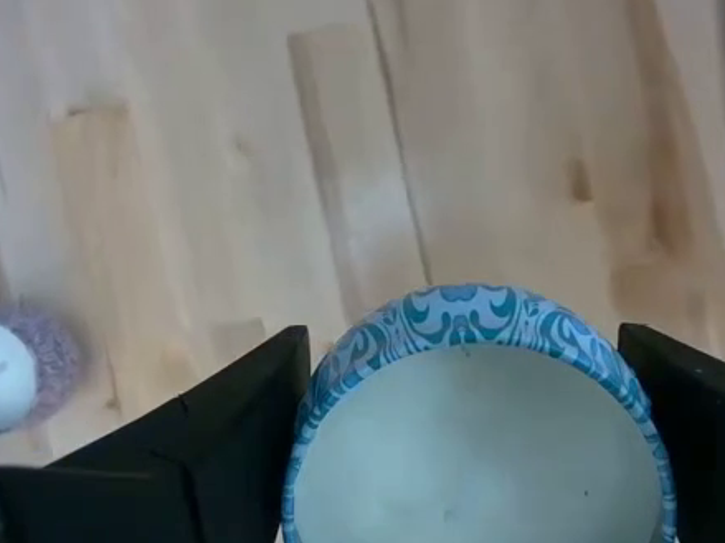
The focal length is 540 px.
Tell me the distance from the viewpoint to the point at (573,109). The depth is 0.250 metres.
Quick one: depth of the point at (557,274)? Somewhere near 0.259 metres.
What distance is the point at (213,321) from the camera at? I'd say 0.292 metres.
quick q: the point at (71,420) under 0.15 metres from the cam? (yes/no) No
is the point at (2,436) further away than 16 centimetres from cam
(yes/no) Yes
